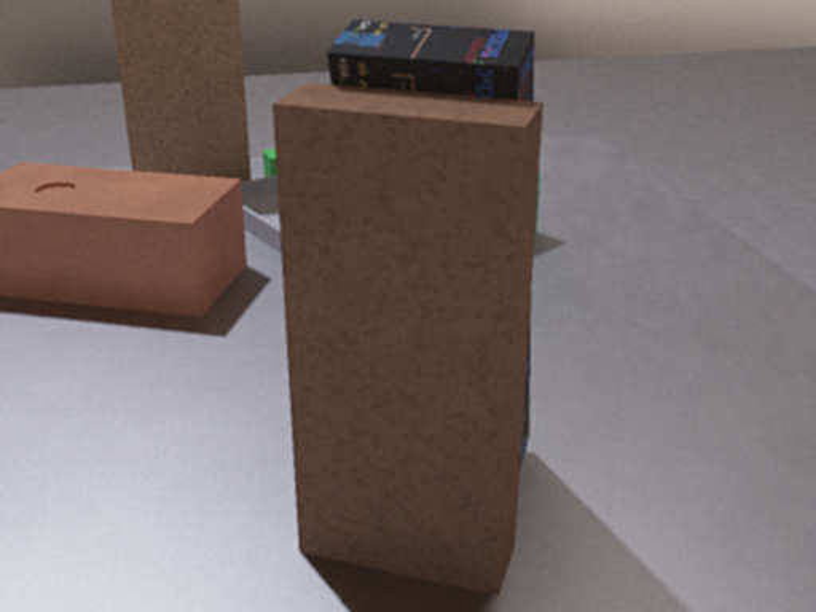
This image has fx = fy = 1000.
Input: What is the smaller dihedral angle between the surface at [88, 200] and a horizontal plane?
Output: 0°
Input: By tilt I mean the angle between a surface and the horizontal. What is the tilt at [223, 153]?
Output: 90°
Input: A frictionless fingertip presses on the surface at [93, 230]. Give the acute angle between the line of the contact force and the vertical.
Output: 90°
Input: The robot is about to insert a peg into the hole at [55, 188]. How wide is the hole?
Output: 0.028 m
